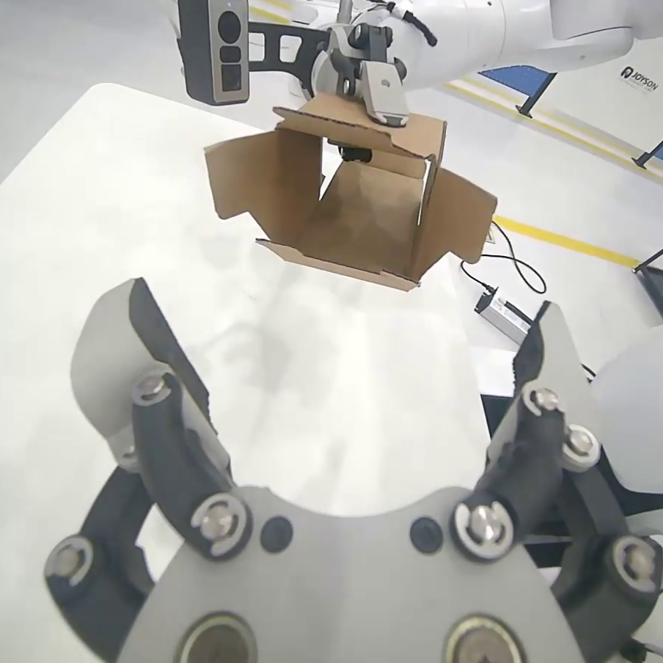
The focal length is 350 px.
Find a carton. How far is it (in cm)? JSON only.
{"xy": [356, 202], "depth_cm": 25.9}
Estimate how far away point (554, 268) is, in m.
1.805
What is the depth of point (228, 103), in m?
0.239
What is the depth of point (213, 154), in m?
0.149
